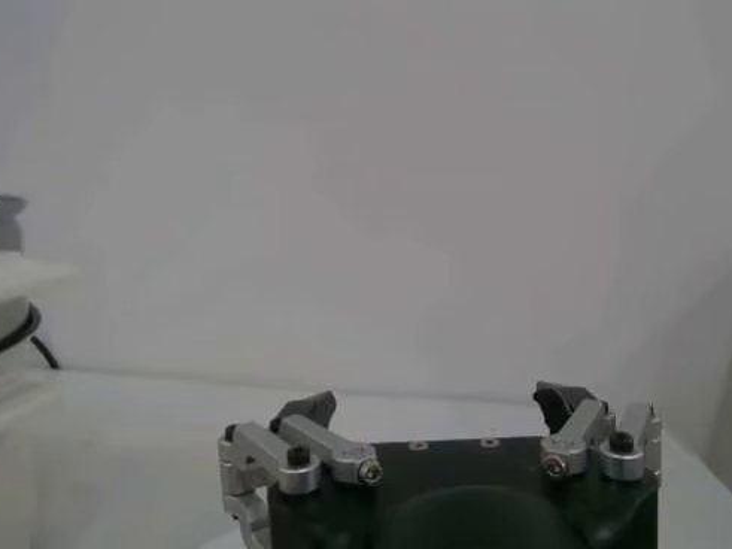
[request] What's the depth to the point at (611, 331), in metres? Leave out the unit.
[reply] 0.534
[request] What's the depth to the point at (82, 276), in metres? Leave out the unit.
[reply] 0.609
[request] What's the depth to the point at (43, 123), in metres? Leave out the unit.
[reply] 0.591
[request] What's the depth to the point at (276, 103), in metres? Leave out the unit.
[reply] 0.548
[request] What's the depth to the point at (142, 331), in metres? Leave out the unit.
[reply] 0.620
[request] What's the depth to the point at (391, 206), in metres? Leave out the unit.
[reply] 0.549
